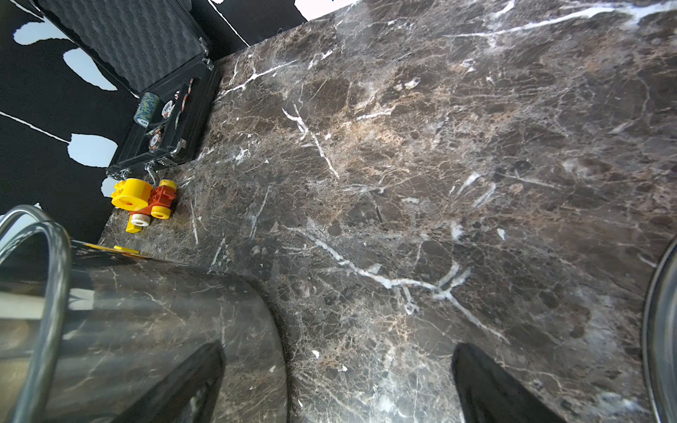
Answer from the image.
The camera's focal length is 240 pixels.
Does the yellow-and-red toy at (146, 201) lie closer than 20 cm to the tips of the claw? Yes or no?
no
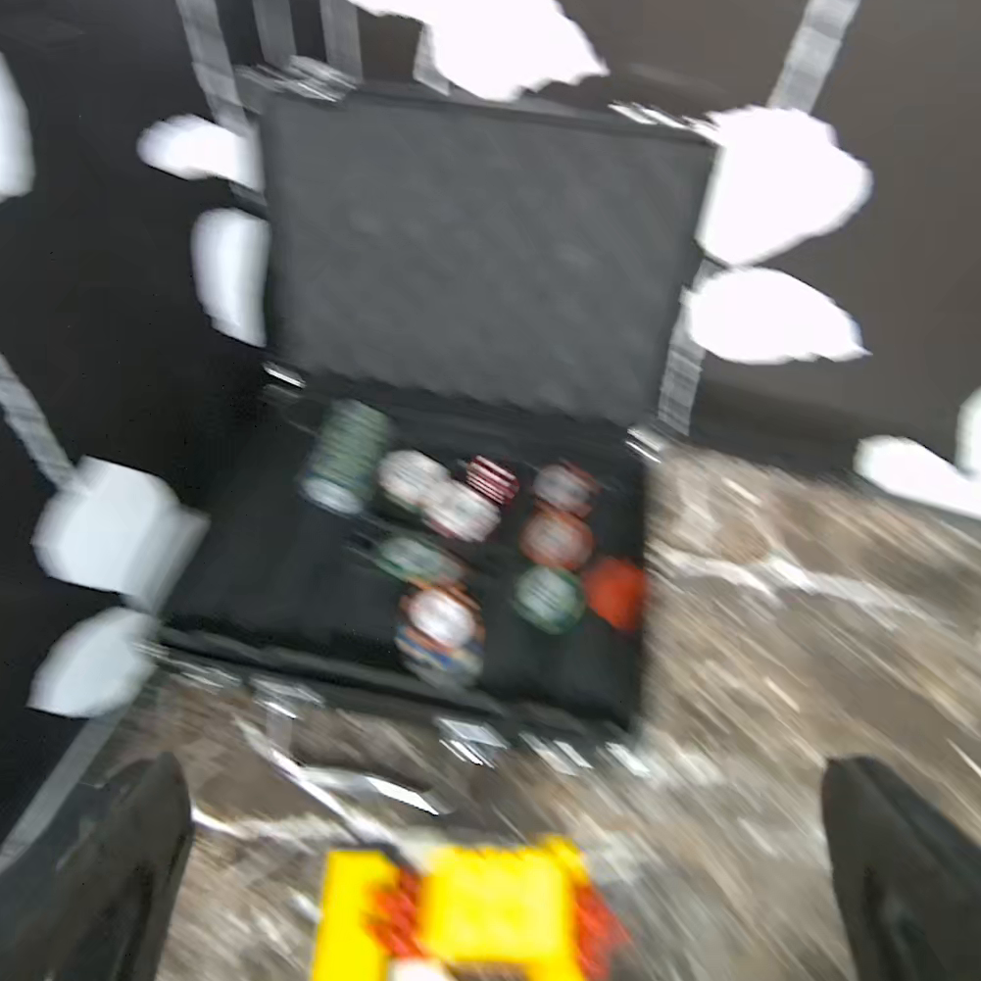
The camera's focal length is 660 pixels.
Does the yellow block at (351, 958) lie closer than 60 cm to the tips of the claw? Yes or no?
yes
